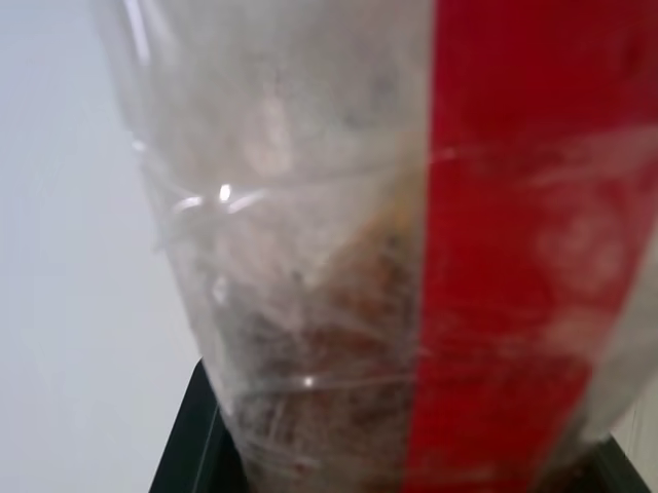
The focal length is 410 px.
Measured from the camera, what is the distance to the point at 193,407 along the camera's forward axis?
6.9 cm

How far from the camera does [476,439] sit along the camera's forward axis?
2.74 inches

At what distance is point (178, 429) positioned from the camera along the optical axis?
0.067 metres

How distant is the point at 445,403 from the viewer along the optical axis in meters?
0.073

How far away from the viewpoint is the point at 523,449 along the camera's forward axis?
0.227 ft

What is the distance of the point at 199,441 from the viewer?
0.210ft
